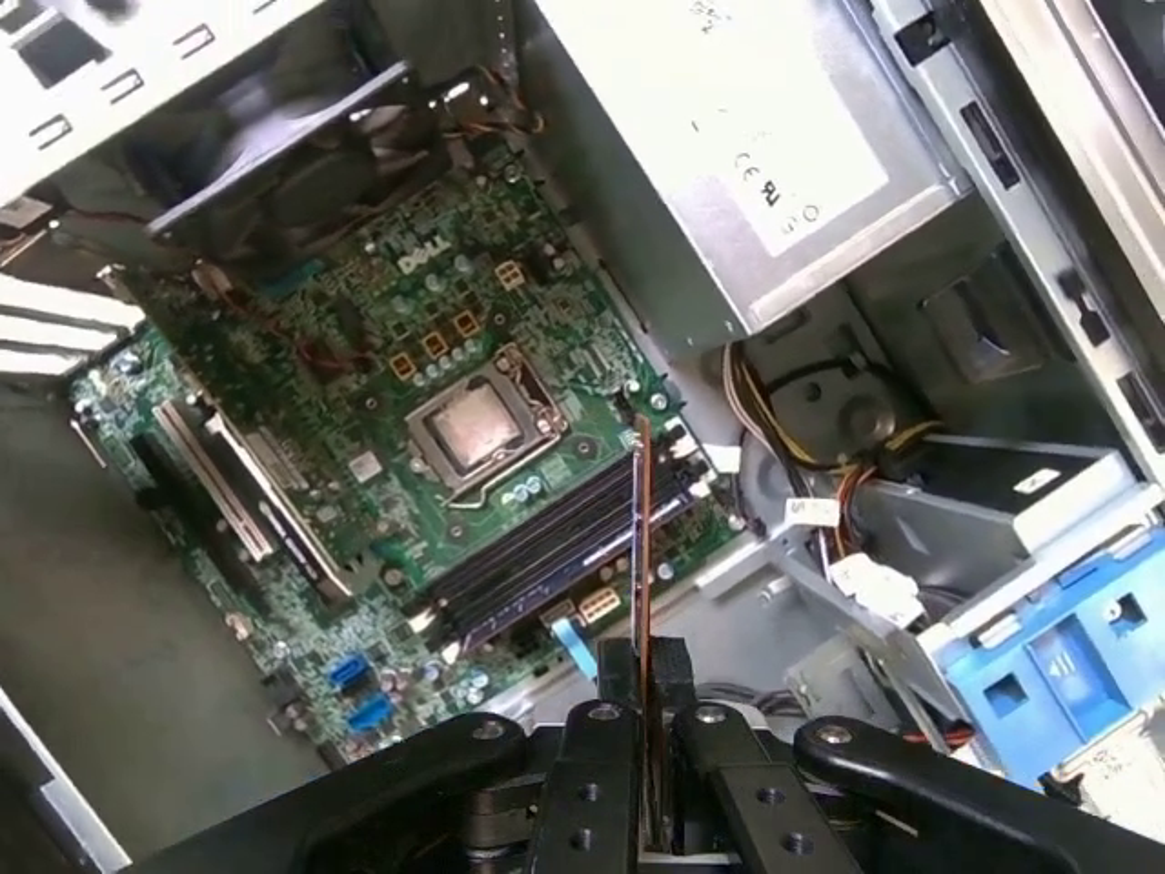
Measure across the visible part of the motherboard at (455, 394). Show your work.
Physical size ≈ 24.5 cm
Edges: (190, 569), (606, 295)
Apparent size = √((606 - 190)² + (569 - 295)²) = 498 px
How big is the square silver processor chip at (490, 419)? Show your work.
Physical size ≈ 6.8 cm
Edges: (426, 463), (543, 385)
Apparent size = √((543 - 426)² + (463 - 385)²) = 141 px
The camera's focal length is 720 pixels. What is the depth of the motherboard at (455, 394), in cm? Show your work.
Distance = focal length × physical size / apparent size = 720 × 24.5 / 498 = 35.4 cm
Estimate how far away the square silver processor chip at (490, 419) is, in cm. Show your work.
Distance = focal length × physical size / apparent size = 720 × 6.8 / 141 = 34.7 cm
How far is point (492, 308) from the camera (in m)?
0.35
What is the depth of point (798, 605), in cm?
38.4
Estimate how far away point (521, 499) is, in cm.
35.2
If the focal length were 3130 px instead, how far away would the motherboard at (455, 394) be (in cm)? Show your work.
Distance = focal length × physical size / apparent size = 3130 × 24.5 / 498 = 154.0 cm
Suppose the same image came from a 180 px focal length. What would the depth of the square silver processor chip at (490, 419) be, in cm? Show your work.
Distance = focal length × physical size / apparent size = 180 × 6.8 / 141 = 8.7 cm
